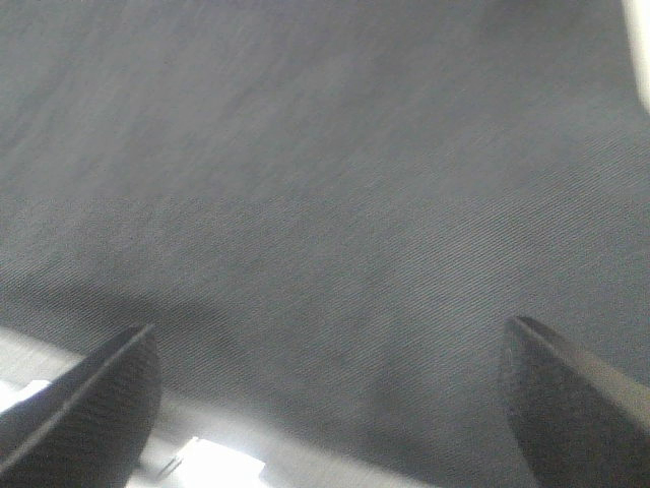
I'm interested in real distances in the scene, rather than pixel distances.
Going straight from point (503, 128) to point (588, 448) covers 286 mm.
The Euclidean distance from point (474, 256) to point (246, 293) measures 146 mm.
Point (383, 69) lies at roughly 361 mm from the camera.
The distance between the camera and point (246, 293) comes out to 322 mm.
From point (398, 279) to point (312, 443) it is 110 mm.
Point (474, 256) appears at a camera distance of 319 mm.
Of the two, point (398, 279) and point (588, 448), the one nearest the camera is point (588, 448).
